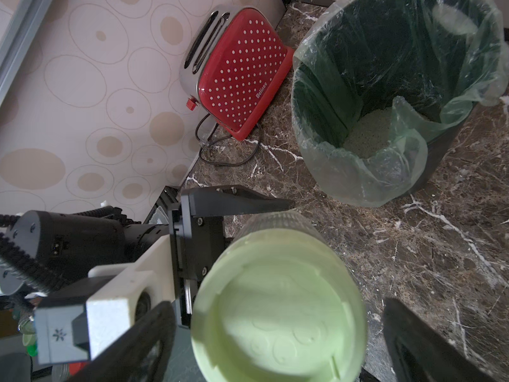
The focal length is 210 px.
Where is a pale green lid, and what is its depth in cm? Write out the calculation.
Position in the image: (278, 325)
Endpoints: (194, 305), (363, 305)
Size in the image = 363 - 194 = 169 px
Physical size ≈ 7.2 cm
Depth = focal length * physical size / size in the image = 210 * 7.2 / 169 = 8.9 cm
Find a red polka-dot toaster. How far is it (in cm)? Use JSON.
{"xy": [238, 59], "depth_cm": 49.6}
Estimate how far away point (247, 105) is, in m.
0.570
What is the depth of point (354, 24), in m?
0.275
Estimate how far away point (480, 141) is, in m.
0.372
